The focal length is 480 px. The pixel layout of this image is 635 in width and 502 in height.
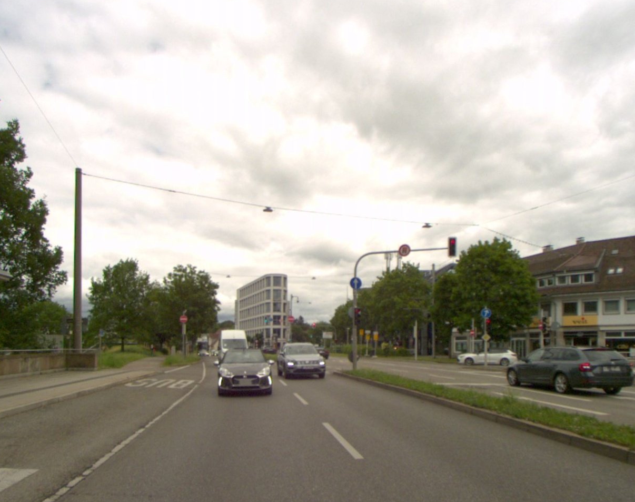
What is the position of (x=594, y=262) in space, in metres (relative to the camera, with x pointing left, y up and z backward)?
(-26.25, -1.45, -48.67)

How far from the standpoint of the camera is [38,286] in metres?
22.8

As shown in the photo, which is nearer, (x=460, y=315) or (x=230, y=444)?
(x=230, y=444)

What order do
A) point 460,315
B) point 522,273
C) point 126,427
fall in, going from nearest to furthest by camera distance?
point 126,427 < point 522,273 < point 460,315

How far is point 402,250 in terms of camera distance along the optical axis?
24.0 meters

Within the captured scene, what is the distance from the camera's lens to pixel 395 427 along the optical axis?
9229mm

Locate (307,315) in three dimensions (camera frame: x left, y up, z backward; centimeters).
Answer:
(103, -580, -4218)

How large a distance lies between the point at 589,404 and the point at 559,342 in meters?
37.0

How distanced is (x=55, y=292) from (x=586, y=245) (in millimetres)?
49913

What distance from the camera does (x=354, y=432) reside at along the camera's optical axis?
28.7 ft

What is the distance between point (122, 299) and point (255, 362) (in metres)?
51.1

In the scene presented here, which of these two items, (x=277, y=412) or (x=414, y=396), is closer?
(x=277, y=412)

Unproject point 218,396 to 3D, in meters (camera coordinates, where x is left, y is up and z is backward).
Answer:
(3.15, -4.57, -14.34)

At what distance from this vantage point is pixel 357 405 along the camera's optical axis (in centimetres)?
1266

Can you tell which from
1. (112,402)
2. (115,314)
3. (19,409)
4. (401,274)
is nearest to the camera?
(19,409)

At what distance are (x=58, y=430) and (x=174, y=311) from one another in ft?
116

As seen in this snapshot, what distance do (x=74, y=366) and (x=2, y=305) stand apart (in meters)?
4.75

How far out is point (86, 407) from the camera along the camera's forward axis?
11.5m

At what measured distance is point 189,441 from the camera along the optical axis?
7.87m

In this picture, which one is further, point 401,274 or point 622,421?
point 401,274

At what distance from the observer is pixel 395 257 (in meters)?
24.2

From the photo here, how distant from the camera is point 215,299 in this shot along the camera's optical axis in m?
44.3

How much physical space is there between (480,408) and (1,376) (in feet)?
54.0
